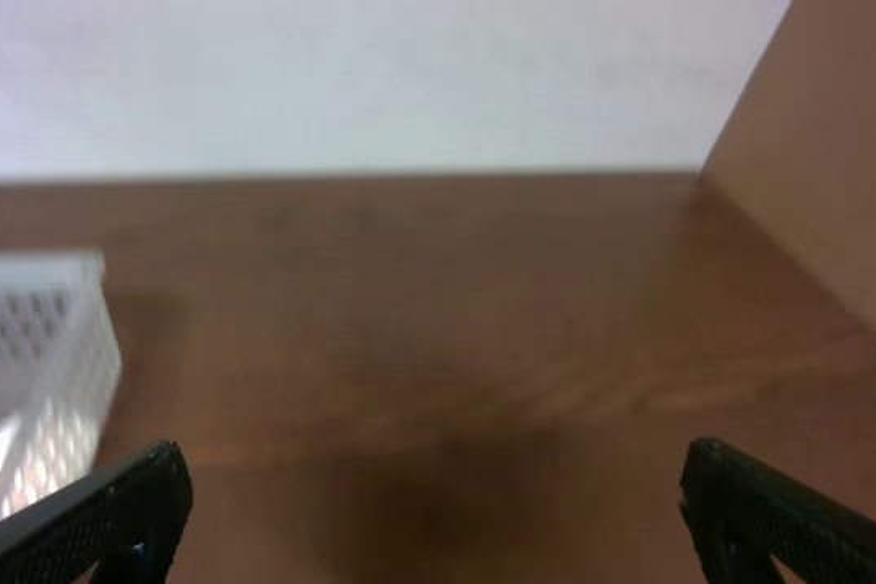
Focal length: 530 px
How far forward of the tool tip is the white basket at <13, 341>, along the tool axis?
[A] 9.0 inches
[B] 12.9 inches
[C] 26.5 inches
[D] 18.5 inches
A
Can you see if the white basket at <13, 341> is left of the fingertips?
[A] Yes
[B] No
A
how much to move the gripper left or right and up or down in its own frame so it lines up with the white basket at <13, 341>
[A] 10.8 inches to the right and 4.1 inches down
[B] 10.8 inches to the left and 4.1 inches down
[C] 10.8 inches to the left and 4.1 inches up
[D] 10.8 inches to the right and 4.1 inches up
B
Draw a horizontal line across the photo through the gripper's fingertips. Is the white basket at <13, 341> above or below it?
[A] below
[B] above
B
